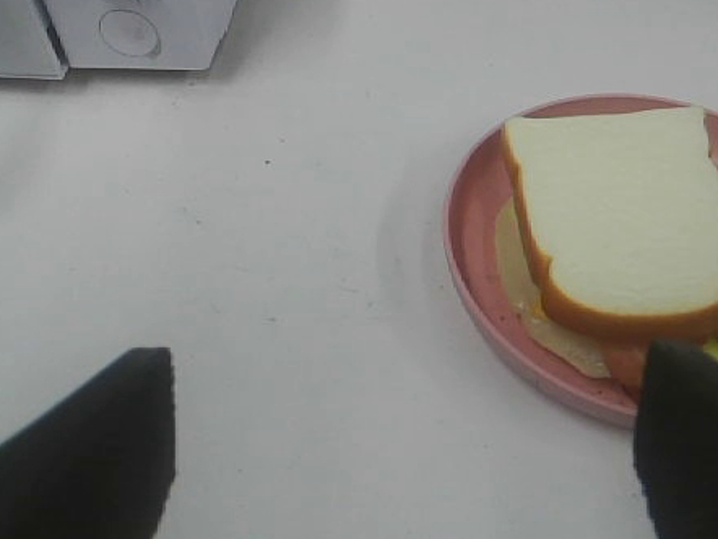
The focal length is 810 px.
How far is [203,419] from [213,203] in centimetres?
13.7

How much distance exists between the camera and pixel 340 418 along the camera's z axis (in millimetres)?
391

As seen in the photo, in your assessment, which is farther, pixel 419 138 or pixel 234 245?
pixel 419 138

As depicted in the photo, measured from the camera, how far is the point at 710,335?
0.36m

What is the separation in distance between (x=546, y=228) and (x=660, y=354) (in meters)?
0.28

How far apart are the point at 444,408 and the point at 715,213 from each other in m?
0.16

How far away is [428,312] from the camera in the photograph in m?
0.42

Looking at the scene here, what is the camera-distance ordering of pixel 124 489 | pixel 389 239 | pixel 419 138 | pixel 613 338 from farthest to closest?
pixel 419 138
pixel 389 239
pixel 613 338
pixel 124 489

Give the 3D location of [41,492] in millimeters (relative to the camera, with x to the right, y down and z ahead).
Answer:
(-31, 21, 84)

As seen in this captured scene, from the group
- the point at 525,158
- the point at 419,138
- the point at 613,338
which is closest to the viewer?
the point at 613,338

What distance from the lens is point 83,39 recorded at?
514 millimetres

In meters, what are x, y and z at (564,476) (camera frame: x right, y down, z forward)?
(0.091, 0.091, 0.368)

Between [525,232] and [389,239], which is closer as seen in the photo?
[525,232]

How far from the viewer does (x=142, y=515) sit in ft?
0.37

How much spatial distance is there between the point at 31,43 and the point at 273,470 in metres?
0.32

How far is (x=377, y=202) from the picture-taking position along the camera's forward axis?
18.61 inches

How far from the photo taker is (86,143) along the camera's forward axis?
1.690 feet

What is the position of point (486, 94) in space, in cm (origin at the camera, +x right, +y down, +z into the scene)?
(8.4, -11.6, 52.6)

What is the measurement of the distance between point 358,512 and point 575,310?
0.423 ft

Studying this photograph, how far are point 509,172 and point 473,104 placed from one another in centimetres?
11.7

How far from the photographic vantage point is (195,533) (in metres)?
0.36

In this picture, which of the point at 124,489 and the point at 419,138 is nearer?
the point at 124,489

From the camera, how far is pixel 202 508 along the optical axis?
0.37m
